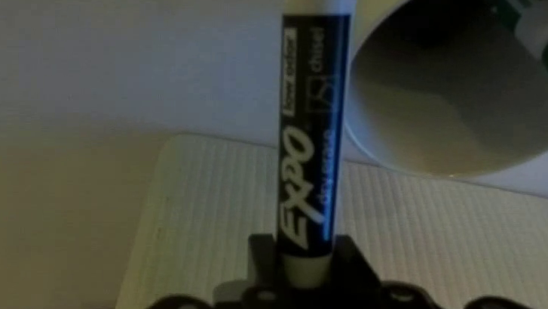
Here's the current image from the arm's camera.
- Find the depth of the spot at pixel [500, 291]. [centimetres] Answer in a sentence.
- In camera coordinates, the spot at pixel [500, 291] has a depth of 30.6 centimetres.
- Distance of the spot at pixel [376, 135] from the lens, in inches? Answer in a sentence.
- The spot at pixel [376, 135] appears at a camera distance of 8.1 inches.
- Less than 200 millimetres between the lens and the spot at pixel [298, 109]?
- yes
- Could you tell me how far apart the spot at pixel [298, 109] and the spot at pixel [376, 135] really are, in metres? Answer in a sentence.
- distance from the spot at pixel [298, 109] to the spot at pixel [376, 135] is roughly 0.074 metres
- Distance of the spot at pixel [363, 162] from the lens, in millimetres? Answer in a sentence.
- In this image, the depth of the spot at pixel [363, 162] is roughly 359 millimetres.
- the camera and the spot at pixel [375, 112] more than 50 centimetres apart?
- no
